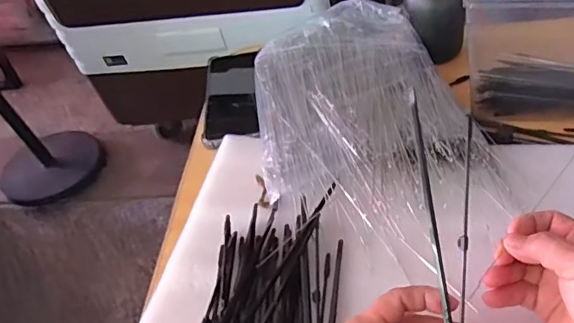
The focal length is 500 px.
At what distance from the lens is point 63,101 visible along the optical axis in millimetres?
2061

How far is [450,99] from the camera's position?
50.7 cm

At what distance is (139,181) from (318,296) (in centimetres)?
131.8

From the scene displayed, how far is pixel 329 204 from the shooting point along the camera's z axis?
0.457 metres

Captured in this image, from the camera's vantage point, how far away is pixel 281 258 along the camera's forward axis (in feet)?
1.467

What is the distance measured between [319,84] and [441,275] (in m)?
0.285

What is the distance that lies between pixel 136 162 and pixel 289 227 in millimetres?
1293

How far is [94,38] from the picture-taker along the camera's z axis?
1395 mm

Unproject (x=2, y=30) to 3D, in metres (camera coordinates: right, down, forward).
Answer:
(-1.071, -0.496, 2.252)

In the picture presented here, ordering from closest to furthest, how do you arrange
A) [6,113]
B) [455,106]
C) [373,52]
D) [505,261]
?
[505,261] < [455,106] < [373,52] < [6,113]

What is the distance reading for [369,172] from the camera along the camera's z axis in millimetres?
455

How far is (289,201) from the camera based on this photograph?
1.559ft

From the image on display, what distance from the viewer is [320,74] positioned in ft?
1.827

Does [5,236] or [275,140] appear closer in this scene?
[275,140]

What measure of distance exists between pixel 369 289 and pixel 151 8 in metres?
1.103

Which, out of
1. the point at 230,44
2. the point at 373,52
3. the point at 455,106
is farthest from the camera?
the point at 230,44

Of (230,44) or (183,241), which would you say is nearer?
(183,241)

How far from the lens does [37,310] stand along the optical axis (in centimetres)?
141.3

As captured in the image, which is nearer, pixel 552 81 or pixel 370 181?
pixel 370 181

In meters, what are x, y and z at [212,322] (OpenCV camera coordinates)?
(-0.057, 0.129, 0.406)

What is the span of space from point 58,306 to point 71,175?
0.448 meters

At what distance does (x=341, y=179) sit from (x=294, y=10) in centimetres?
89.8

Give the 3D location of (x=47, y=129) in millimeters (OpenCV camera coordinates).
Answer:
(-796, -99, 1918)
